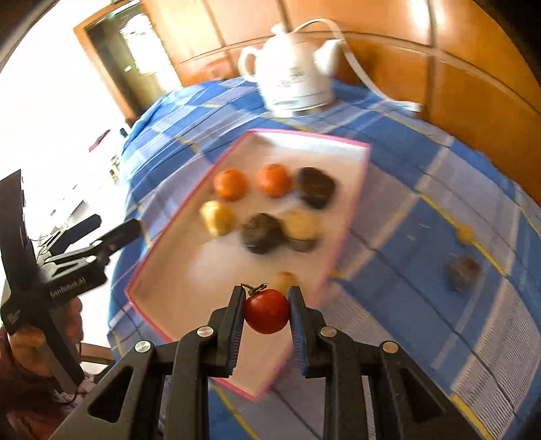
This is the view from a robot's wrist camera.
If the items were numbered upward starting from the bottom of the picture, which of the small yellow fruit at 218,219 or the red tomato at 267,307 gets the smaller number?
the red tomato

If the camera moved only as far as the red tomato at 267,307 is away, would it still fall short of the small yellow fruit at 218,219?
yes

Would a stick that only spans the distance from the camera to the red tomato at 267,307 be long enough to touch the small yellow fruit at 218,219 from the camera?
no

